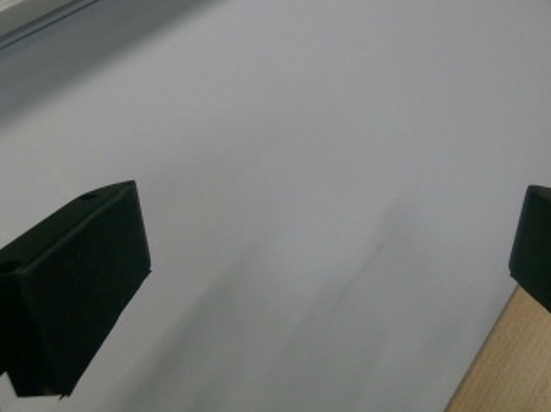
Question: Find the distance between the point at (179, 151) and the camera. Measure in cm. Tell me briefly.
Answer: Looks like 15.9 cm.

Question: whats closer to the camera the point at (247, 234) or the point at (48, 352)
Tell me briefly.
Answer: The point at (48, 352).

Question: Estimate the camera's range to the point at (523, 179). Measure in cm. Tell me briefly.
Answer: The depth is 15.4 cm.

Question: please estimate depth for the point at (25, 269)
Measure in cm. Tell me briefly.
Answer: The depth is 6.1 cm.

Question: From where this photo was taken, how far away is the point at (46, 183) in cm? Tell me briefly.
Answer: Depth: 15.1 cm.

